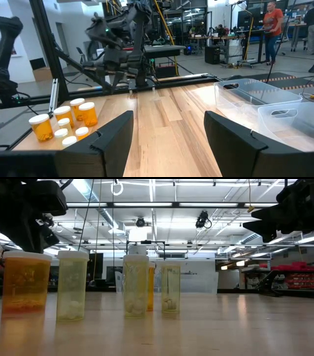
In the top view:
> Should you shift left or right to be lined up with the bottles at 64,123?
left
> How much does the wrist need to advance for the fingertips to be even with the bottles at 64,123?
0.263 m
